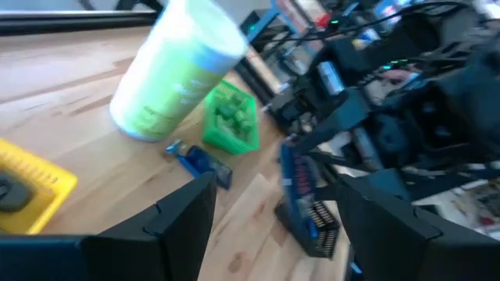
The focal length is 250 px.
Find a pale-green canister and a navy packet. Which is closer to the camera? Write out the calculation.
Pale-green canister: pixel (178, 70), depth ≈ 30.4 cm
Navy packet: pixel (194, 160), depth ≈ 44.3 cm
Depths: 30.4 < 44.3
Closer: pale-green canister
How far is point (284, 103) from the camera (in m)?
0.734
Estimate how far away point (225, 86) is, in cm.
55.3
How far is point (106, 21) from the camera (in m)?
0.469
